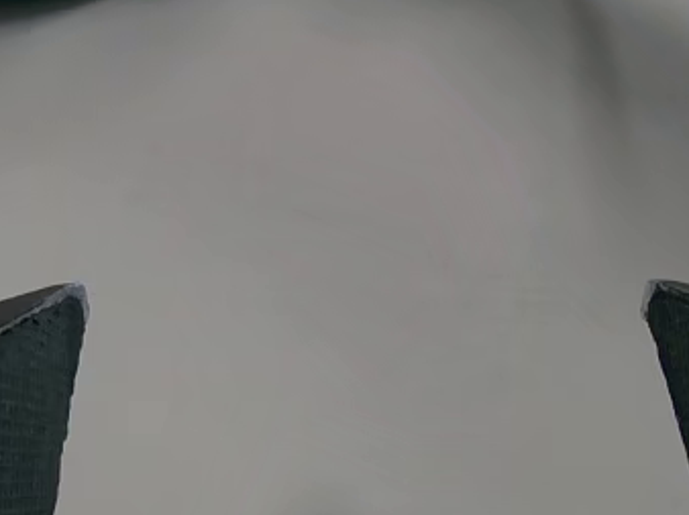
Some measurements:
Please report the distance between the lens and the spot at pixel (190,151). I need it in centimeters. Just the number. 21.6
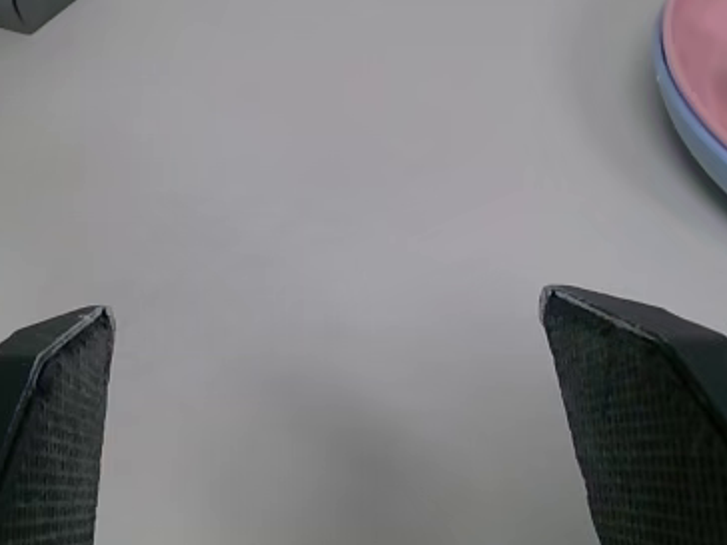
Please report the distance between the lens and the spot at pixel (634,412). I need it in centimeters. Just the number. 8.3
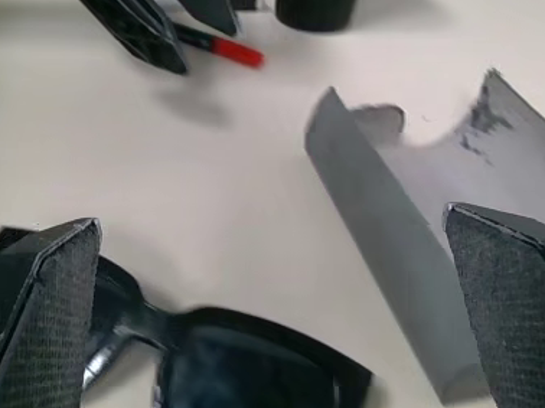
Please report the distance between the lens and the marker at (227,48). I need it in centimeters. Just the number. 36.7
